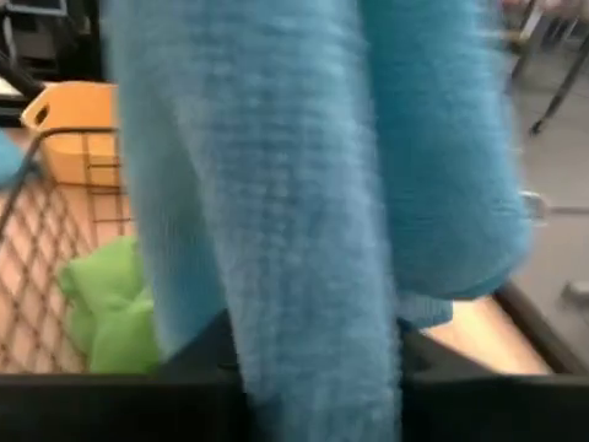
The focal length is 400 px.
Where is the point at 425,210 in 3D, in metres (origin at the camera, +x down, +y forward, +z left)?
(-0.002, 0.084, -0.027)

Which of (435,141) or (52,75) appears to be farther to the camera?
(52,75)

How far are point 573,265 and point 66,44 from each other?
119.69 inches

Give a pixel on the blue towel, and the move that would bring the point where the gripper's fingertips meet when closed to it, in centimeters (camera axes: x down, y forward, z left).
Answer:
(318, 184), offset (-2.5, -4.6, -0.3)

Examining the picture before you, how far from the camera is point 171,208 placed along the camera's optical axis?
0.095 metres

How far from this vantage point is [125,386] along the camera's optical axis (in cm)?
3.3

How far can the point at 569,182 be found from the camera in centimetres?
280.8

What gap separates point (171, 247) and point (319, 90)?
0.057 meters

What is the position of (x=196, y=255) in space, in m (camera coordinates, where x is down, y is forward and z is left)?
(0.009, 0.098, 0.025)

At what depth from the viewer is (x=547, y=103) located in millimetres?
3896

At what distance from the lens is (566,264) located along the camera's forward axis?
6.659 feet

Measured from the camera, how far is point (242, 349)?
6.6cm

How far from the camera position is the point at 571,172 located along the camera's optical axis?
294.6 centimetres

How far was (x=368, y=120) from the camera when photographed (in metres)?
0.075

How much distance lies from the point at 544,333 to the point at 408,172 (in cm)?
39.3

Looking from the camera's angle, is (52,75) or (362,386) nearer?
(362,386)

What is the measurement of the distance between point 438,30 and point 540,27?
3641 mm

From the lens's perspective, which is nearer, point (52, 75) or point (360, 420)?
point (360, 420)
